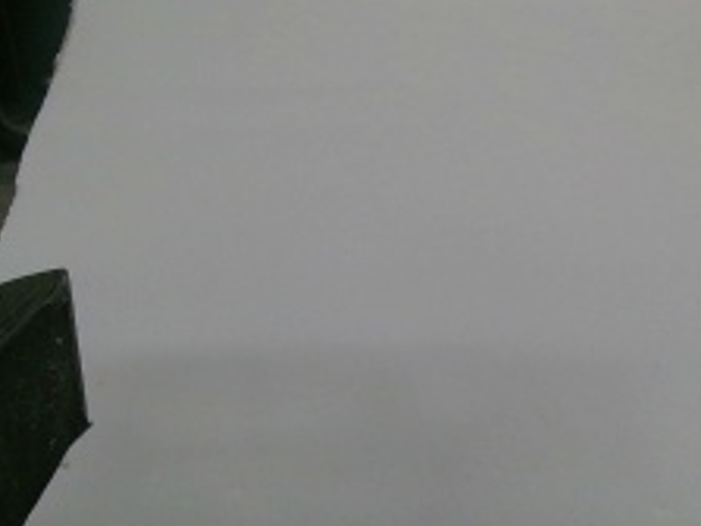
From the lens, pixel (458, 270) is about 8 inches away.
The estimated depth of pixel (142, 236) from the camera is 9 inches.
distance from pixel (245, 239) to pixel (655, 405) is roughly 5 inches
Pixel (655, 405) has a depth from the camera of 7 inches.
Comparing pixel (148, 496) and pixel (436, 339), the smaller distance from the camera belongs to pixel (148, 496).
